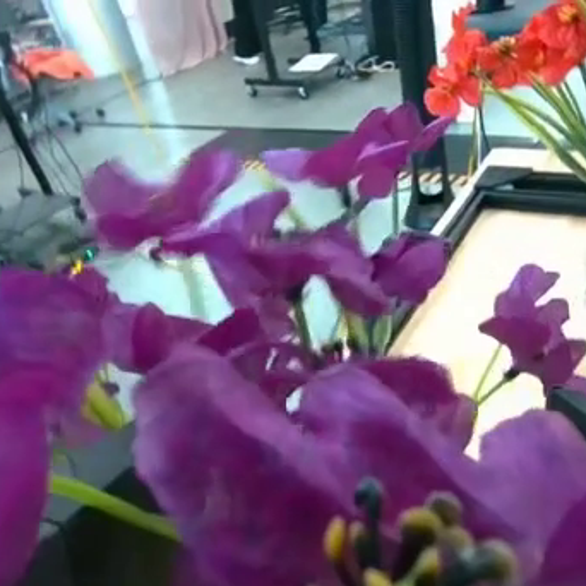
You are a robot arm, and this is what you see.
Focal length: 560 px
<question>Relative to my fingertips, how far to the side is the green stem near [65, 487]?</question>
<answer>4.0 cm left to line up with the green stem near [65, 487].</answer>
